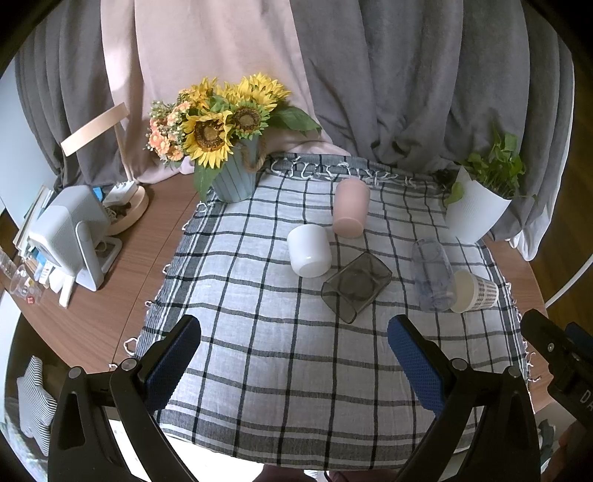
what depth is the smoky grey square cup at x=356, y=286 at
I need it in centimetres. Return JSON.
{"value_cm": 35.2}
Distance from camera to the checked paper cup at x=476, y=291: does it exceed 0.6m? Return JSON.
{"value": false}
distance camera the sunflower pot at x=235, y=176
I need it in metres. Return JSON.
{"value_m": 0.432}
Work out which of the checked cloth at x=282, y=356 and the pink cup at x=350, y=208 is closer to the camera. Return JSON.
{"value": "checked cloth"}
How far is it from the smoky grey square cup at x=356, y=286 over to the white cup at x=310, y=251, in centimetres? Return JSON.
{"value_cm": 9.5}
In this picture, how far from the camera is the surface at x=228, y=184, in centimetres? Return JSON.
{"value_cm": 44.5}
